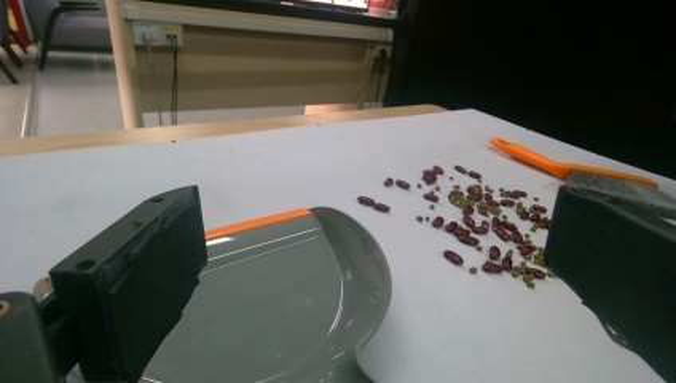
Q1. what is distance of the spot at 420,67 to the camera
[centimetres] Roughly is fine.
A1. 150 centimeters

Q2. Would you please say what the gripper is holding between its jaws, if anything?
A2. It doesn't appear to be holding anything.

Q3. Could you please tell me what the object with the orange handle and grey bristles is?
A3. A brush.

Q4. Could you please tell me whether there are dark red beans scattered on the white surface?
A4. Yes, there are.

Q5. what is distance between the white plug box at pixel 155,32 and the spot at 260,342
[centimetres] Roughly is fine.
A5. 147 centimeters

